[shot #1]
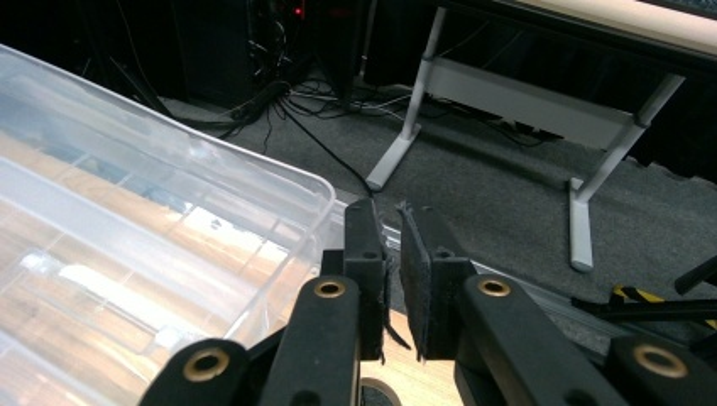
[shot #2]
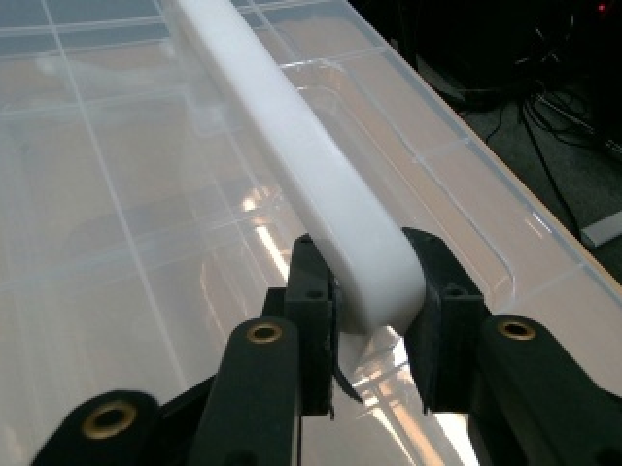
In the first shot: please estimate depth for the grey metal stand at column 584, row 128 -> 1.30 metres
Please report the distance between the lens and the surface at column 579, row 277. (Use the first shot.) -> 1.21 metres
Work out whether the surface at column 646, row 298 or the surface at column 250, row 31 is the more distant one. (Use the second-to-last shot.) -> The surface at column 250, row 31
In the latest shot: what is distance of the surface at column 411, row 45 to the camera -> 1.39 metres
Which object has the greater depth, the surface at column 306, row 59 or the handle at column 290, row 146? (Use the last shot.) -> The surface at column 306, row 59
